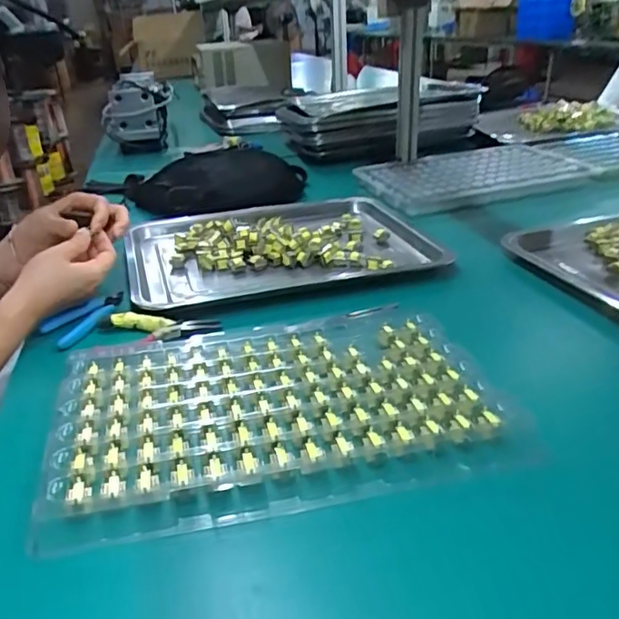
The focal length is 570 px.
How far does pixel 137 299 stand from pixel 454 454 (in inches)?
13.82

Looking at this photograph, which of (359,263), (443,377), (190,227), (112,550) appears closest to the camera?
(112,550)

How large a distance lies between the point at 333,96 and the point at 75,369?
1.026 m

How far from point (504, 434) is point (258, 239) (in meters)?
0.409

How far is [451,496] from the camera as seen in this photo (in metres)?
0.381

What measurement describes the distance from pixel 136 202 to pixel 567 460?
30.62 inches

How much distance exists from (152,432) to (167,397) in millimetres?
44

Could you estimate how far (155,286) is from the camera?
0.666 meters

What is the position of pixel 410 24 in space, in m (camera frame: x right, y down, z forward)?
(0.160, -0.452, 0.923)

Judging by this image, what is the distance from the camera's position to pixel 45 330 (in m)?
0.561

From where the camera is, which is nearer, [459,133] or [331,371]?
[331,371]

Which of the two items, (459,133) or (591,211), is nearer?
(591,211)

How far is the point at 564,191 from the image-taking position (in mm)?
906

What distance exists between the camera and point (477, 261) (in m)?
0.671

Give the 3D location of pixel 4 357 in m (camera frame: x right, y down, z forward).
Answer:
(-0.286, 0.045, 0.523)

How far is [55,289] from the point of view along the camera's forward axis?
53.7cm

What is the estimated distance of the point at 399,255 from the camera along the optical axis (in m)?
0.718

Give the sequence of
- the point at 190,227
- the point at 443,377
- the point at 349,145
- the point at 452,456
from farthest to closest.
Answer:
the point at 349,145, the point at 190,227, the point at 443,377, the point at 452,456

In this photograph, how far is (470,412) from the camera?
42.7 centimetres

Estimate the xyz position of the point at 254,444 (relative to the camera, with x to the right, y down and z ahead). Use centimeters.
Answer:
(-3.9, 9.5, 40.1)

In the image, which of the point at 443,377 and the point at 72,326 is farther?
the point at 72,326

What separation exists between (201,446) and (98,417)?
88 mm

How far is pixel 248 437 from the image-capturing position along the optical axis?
1.330 ft
